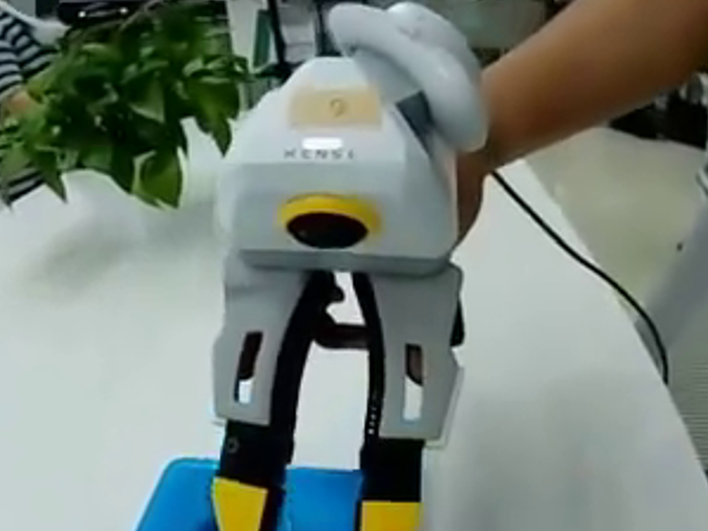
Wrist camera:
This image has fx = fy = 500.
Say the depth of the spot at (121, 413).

Roughly 0.358 metres.

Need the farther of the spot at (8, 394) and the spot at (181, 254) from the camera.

The spot at (181, 254).

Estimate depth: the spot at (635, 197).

Roughly 2.943 metres.

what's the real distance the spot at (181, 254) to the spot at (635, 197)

Roughly 3.163 metres.

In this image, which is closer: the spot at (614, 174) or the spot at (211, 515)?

The spot at (211, 515).

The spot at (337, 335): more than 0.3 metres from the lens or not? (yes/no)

No.

